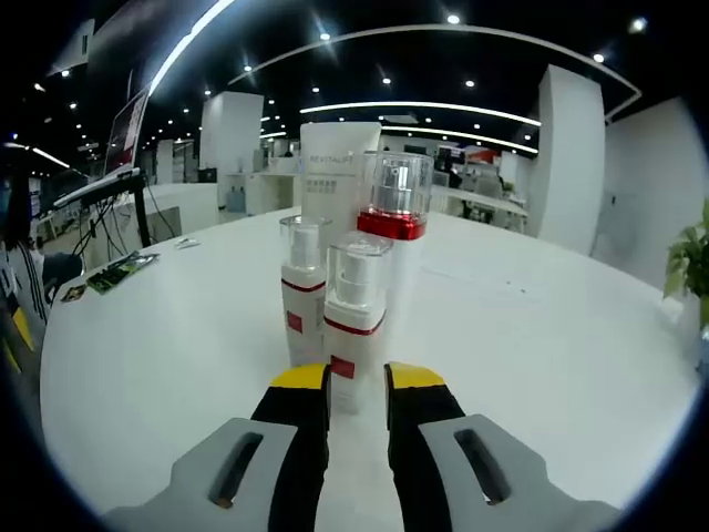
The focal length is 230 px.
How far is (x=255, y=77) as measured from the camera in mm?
3117

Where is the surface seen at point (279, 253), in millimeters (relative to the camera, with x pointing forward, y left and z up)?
(397, 135, 15)

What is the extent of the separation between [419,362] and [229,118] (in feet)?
16.519

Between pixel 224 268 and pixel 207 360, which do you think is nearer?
pixel 207 360

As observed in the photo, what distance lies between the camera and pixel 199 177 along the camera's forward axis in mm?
3773

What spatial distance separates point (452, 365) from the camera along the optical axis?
0.185 meters

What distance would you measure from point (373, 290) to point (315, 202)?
7.6cm

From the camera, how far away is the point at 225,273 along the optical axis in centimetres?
31.4

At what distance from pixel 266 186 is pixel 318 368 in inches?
150.16

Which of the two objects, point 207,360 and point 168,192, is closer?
point 207,360

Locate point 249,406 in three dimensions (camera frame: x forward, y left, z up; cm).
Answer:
(13.2, 7.7, -10.3)

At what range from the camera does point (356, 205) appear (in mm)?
151

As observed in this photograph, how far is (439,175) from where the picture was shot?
379.1cm

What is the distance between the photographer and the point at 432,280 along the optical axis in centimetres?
34.1

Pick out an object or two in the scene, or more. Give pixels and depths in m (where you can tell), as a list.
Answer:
- white table (532, 365): 0.173 m
- potted plant (692, 266)
- white tube (337, 177): 0.147 m
- card (115, 276)
- red collar (392, 226): 0.126 m

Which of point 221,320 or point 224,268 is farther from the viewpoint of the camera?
point 224,268

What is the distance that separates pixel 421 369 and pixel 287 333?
0.345 ft

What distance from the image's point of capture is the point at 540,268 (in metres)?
0.422
